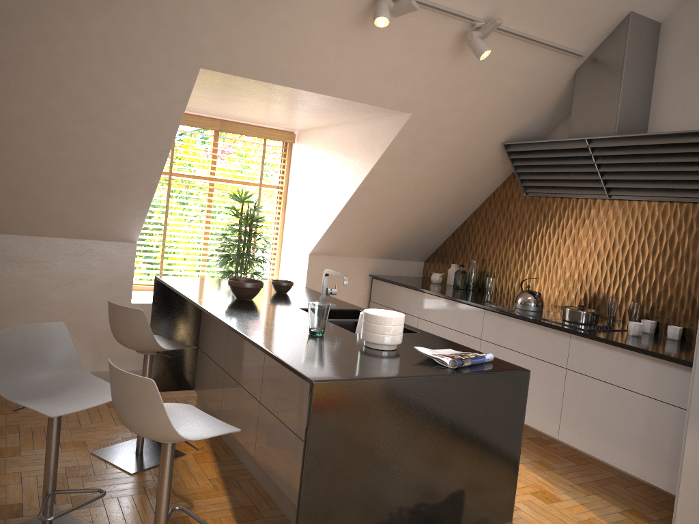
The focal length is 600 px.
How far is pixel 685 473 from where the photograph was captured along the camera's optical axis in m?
2.80

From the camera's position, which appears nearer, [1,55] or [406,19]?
[1,55]

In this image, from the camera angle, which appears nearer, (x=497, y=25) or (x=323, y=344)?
(x=323, y=344)

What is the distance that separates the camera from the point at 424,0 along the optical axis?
11.0 feet

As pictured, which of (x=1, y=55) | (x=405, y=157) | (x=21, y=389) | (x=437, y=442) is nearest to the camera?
(x=437, y=442)

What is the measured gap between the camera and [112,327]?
10.7 feet

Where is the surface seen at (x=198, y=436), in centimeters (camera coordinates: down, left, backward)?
(71, 54, -214)

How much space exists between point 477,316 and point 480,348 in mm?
227

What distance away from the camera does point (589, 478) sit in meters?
3.75

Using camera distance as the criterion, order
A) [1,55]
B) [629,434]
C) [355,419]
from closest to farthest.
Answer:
[355,419] < [1,55] < [629,434]

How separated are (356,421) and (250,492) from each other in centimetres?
133

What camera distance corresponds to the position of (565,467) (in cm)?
389

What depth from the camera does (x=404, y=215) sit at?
5.14m

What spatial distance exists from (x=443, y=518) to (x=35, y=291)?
3.31 metres

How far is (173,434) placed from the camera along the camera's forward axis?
6.66 feet

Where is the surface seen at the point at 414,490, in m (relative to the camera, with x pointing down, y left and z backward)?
(0.94, -0.24, -2.23)

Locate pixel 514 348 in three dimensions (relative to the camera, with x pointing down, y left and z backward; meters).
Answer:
(0.75, -1.09, -4.02)

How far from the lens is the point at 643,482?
3777 millimetres

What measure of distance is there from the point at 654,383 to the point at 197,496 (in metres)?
2.41

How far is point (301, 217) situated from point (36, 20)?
115 inches

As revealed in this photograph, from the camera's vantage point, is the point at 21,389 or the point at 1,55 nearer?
the point at 21,389

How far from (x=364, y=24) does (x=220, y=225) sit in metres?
2.68

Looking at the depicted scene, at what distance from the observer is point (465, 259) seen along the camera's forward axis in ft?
17.7
